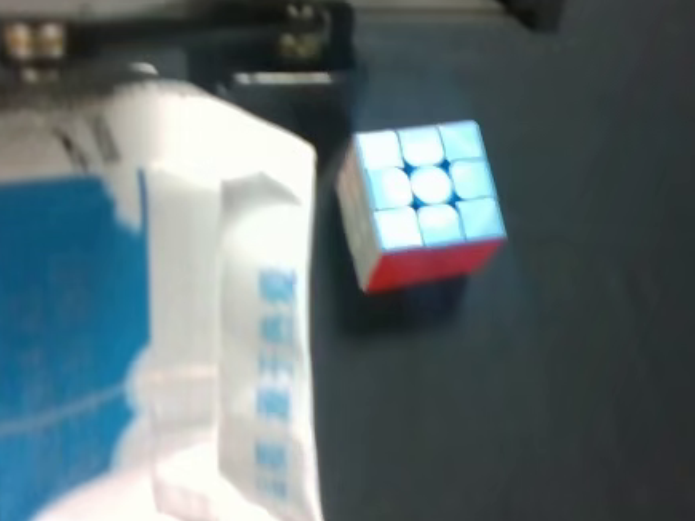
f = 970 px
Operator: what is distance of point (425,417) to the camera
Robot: 45.2 centimetres
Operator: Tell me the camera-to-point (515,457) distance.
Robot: 45.5 centimetres
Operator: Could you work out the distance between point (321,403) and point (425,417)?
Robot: 4.9 centimetres
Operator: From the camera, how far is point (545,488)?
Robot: 45.3 centimetres
